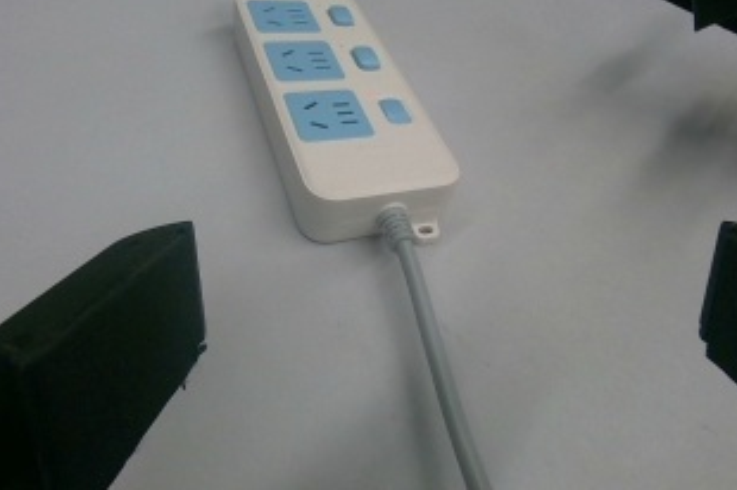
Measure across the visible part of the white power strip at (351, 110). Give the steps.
True span ≈ 7.6 cm
Edges: (268, 138), (413, 90)
Apparent span = √((413 - 268)² + (138 - 90)²) = 153 px
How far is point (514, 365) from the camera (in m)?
0.203
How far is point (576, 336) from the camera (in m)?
0.219
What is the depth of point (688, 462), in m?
0.192
